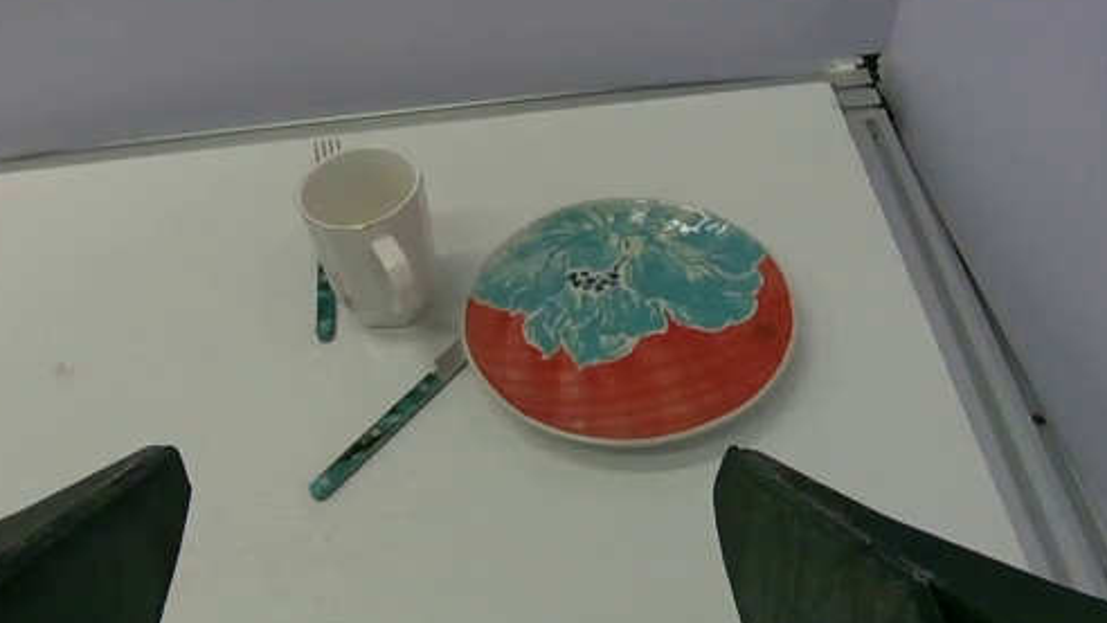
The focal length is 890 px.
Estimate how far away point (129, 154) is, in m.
0.852
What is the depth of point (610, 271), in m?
0.623
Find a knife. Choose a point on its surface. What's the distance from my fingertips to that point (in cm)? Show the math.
Where the fingertips would meet: at (444, 465), depth ≈ 14.9 cm
Knife: at (455, 356), depth ≈ 61.1 cm
Ahead = object depth - fingertip depth = 61.1 - 14.9 = 46.2 cm
Right of the fingertips ≈ 0.8 cm
Down from the fingertips ≈ -1.0 cm
Distance = √(ahead² + right² + down²) = √(46.2² + 0.8² + (-1.0)²) = 46.2 cm
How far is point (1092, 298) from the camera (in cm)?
49.4
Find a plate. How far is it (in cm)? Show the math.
Position in the image: (628, 322)
Opposite edges: (464, 321), (793, 321)
Span in pixels = 793 - 464 = 329 px
Actual span ≈ 21.0 cm
Distance = focal length × actual span / span in pixels = 890 × 21.0 / 329 = 56.8 cm
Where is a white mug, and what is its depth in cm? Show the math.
Position in the image: (365, 199)
Opposite edges: (320, 258), (428, 217)
Span in pixels = √((428 - 320)² + (258 - 217)²) = 116 px
Actual span ≈ 7.5 cm
Distance = focal length × actual span / span in pixels = 890 × 7.5 / 116 = 57.5 cm
